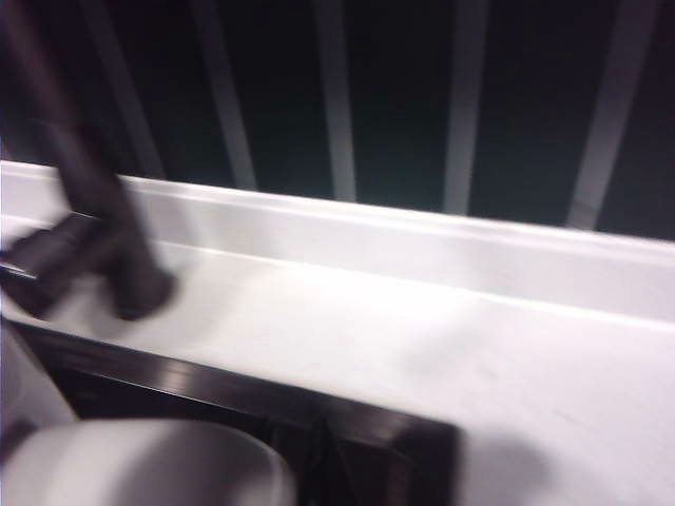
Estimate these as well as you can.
Camera-to-faucet @ (95, 210) range? Report lengths in centimetres.
=> About 28.7 centimeters
camera to the spot at pixel (84, 268) distance pls
Report lengths in centimetres.
=> About 27.8 centimeters
How far is the spot at pixel (556, 423) from where the picture was taken? Report lengths in centimetres.
=> About 27.1 centimeters
For this image, determine the depth of the spot at pixel (120, 231). Report lengths in centimetres.
=> About 29.8 centimeters
Quick one: depth of the spot at pixel (468, 140)? Report lengths in centimetres.
=> About 28.9 centimeters
